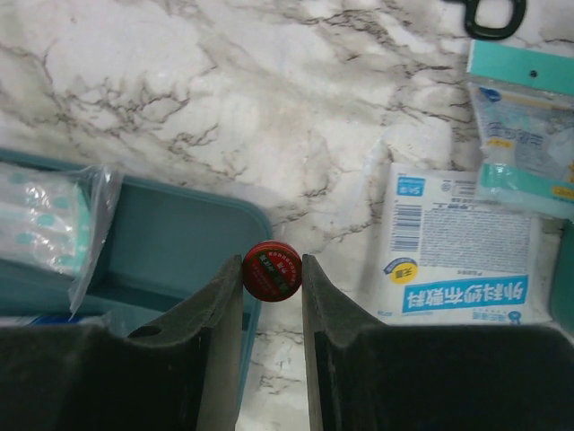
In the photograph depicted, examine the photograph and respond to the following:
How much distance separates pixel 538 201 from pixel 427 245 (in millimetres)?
61

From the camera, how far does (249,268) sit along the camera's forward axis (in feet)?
0.47

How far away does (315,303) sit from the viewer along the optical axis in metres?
0.09

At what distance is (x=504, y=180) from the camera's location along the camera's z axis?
0.600 feet

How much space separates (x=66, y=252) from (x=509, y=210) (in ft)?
0.91

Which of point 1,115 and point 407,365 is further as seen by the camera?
point 1,115

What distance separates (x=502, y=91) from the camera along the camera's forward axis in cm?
20.5

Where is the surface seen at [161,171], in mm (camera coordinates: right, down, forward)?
(-82, -29, 227)

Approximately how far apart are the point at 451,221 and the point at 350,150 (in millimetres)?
73

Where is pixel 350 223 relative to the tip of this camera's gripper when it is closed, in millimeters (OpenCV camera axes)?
(45, -16, 76)

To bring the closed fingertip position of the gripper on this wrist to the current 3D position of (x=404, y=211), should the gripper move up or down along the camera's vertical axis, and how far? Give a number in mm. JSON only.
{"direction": "up", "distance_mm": 23}

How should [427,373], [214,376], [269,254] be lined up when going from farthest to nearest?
[269,254] → [214,376] → [427,373]

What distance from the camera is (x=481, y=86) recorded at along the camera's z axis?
20.4cm

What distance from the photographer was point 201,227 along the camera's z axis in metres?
0.23

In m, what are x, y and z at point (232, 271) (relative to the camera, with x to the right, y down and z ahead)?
(-0.020, 0.019, 0.122)

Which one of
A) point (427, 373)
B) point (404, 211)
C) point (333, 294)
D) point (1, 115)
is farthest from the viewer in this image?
point (1, 115)

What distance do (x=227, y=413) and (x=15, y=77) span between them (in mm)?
251

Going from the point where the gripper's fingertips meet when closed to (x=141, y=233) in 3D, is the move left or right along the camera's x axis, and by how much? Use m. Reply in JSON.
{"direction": "left", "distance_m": 0.091}

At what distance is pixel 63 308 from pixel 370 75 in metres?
0.26

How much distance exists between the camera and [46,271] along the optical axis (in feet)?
0.76

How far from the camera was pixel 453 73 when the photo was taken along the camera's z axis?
20.9 cm

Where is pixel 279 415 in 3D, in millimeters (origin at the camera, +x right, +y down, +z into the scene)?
(-7, 140, 247)

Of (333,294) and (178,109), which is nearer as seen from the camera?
(333,294)

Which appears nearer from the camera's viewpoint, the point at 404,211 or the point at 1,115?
the point at 404,211

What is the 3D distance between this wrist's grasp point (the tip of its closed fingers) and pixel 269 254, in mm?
8

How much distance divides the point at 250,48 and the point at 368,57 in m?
0.07

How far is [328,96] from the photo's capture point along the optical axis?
0.21 m
